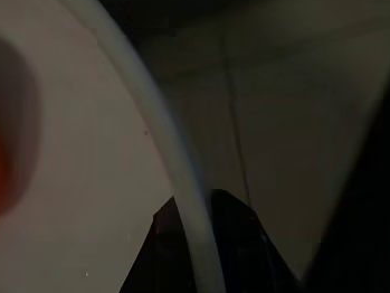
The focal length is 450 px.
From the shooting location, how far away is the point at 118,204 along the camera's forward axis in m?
0.120

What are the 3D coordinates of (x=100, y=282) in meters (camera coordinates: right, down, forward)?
(-0.027, 0.040, 0.129)

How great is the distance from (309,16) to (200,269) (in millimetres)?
871

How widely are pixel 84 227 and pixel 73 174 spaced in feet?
0.053

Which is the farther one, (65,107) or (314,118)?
(314,118)

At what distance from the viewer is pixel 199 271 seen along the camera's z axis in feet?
0.243

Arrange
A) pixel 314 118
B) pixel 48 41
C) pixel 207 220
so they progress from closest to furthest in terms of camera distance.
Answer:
pixel 207 220 < pixel 48 41 < pixel 314 118

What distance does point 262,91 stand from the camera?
2.933 feet

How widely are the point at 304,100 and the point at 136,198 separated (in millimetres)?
805

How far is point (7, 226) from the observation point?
0.458ft

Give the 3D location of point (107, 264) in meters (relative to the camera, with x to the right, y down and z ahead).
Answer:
(-0.025, 0.034, 0.127)

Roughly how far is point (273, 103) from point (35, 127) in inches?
31.28

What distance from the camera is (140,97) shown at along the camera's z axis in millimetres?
72

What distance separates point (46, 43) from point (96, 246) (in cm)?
5.8

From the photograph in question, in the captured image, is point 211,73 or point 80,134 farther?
point 211,73

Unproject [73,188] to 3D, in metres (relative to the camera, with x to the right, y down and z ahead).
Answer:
(-0.035, 0.012, 0.126)

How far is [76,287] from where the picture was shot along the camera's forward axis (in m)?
0.133

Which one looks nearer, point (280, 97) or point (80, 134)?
point (80, 134)

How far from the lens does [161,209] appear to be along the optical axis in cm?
8.4

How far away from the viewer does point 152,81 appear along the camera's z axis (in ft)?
0.239

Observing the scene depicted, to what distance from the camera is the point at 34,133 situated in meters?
0.128

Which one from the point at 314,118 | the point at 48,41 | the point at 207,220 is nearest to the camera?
the point at 207,220

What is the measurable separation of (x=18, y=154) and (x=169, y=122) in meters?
0.077
